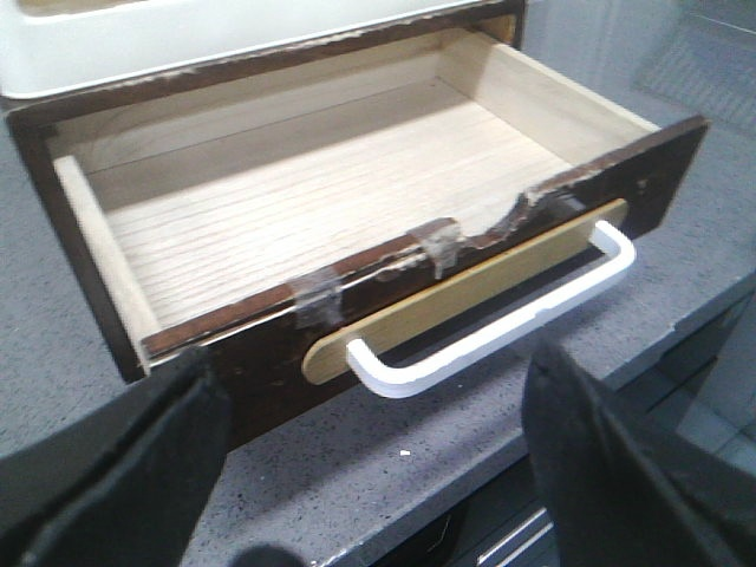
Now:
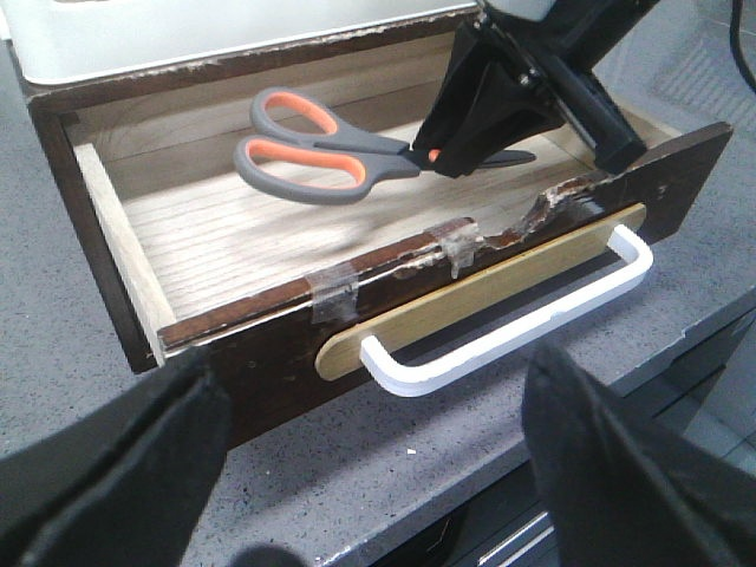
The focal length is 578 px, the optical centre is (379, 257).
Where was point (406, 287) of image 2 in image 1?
[390, 289]
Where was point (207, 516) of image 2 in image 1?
[202, 523]
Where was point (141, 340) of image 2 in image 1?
[130, 349]
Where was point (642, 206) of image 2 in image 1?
[622, 201]
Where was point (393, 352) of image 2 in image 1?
[381, 354]
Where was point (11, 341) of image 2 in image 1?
[0, 356]
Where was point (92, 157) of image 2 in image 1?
[73, 169]
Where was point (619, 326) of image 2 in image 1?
[608, 321]
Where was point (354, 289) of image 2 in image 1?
[338, 293]
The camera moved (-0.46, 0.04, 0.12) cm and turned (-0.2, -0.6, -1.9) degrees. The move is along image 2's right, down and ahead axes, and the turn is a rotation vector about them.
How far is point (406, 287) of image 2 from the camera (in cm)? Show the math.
Match in image 1: (390, 289)
Lens distortion: small
With the camera's turn undone = (390, 289) rotated by (0.2, 0.6, 1.9) degrees = (395, 287)
Parallax in x = 395 − 406 = -11 px
Pixels from centre = 395 − 379 = 16 px
Depth = (focal length × move right − pixels from centre × move ahead) ÷ parallax = (578 × (-0.46) − 16 × 0.12) ÷ (-11) = (-265.88 − 1.92) ÷ (-11) = -267.8 ÷ (-11) = 24.3 cm
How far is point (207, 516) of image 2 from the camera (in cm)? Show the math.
Match in image 1: (202, 523)
Lens distortion: small
With the camera's turn undone = (202, 523) rotated by (0.2, 0.6, 1.9) degrees = (200, 514)
Parallax in x = 200 − 207 = -7 px, too small to triangulate
Depth ≈ 33.2 cm
